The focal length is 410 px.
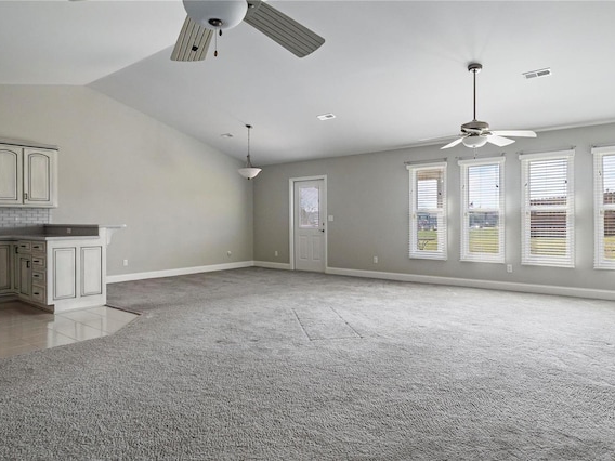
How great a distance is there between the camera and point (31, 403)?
2532 mm

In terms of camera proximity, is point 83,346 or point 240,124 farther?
point 240,124

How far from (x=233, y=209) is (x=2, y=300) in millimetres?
4874

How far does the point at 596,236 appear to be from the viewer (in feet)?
18.6

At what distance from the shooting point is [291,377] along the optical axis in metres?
2.92

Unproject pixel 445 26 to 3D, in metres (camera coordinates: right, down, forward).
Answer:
(1.36, -2.02, 3.98)

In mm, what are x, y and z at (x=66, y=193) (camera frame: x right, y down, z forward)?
(-3988, -619, 6808)

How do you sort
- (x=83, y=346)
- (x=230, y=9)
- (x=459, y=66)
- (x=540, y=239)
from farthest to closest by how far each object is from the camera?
1. (x=540, y=239)
2. (x=459, y=66)
3. (x=83, y=346)
4. (x=230, y=9)

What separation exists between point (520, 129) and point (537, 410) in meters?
5.00

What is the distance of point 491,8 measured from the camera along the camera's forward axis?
3.64 metres

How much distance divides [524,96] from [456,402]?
436cm

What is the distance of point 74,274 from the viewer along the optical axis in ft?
16.9

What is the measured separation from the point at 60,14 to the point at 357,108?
388 centimetres

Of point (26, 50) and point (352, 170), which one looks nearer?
point (26, 50)

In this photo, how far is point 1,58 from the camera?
510cm

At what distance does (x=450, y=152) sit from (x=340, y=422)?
581cm

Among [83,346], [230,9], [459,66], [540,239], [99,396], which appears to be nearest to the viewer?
[230,9]

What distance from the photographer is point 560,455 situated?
1.91 metres

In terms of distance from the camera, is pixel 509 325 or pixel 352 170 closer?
pixel 509 325

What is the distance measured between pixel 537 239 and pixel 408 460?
5.37 m

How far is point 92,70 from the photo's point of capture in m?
6.07

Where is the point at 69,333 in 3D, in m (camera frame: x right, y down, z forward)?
(-2.39, 1.04, 4.14)

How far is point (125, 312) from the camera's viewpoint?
16.7 ft
